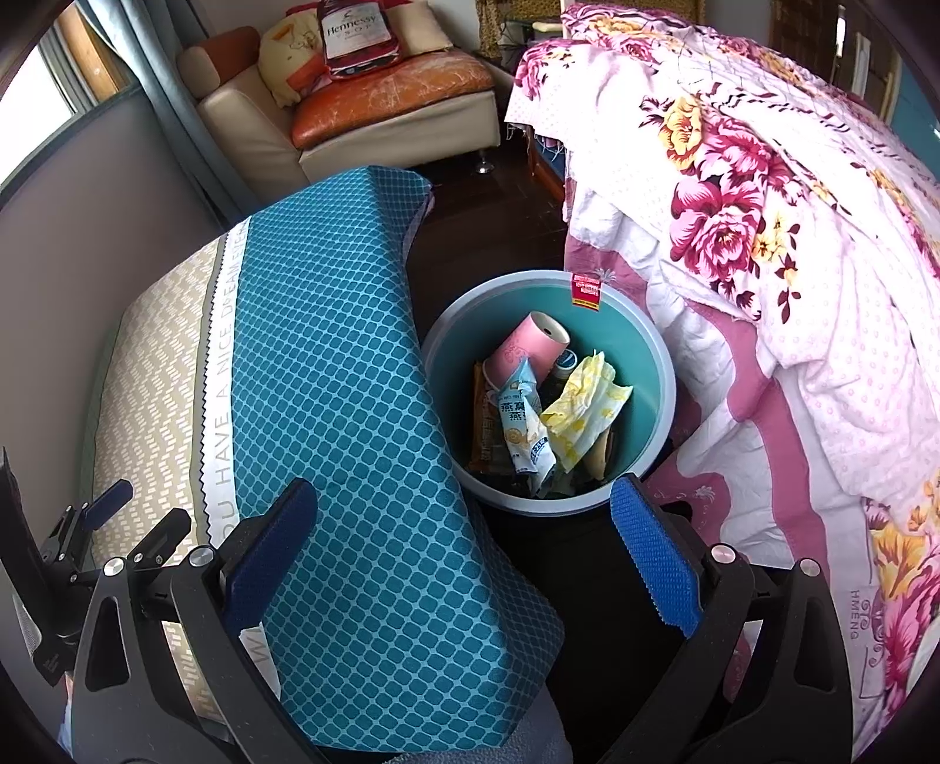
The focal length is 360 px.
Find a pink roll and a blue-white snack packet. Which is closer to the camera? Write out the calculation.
Pink roll: at (529, 350), depth: about 37.4 cm
Blue-white snack packet: at (523, 429), depth: about 32.2 cm
Depths: 32.2 < 37.4
Closer: blue-white snack packet
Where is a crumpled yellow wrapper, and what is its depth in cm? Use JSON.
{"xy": [585, 409], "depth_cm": 32.8}
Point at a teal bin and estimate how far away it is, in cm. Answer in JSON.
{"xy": [650, 359], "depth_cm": 31.7}
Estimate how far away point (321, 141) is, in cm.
86.7
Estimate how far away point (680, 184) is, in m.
0.276
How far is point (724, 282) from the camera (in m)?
0.264
